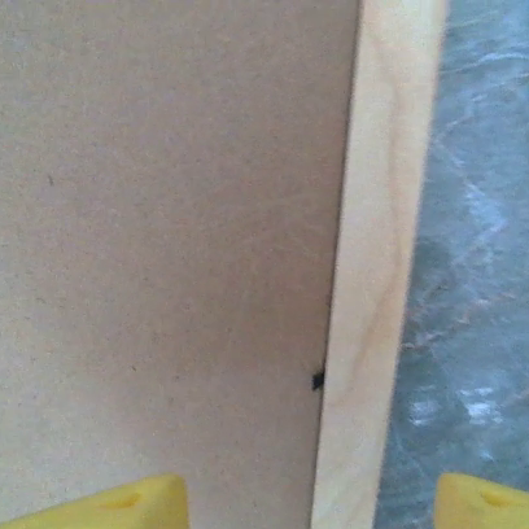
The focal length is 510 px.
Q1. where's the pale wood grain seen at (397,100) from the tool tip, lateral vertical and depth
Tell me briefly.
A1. Head 0.6 inches right, 2.6 inches up and 1.2 inches forward.

